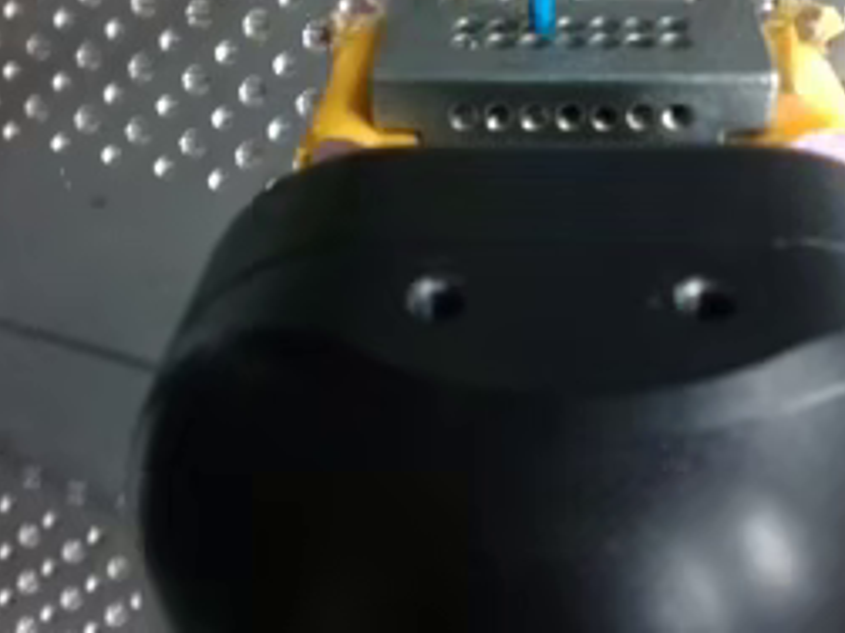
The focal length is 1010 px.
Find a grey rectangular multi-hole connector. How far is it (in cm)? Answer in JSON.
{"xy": [651, 69], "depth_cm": 11.8}
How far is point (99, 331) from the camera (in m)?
0.347
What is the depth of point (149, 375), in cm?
34.5
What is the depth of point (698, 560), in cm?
6.6
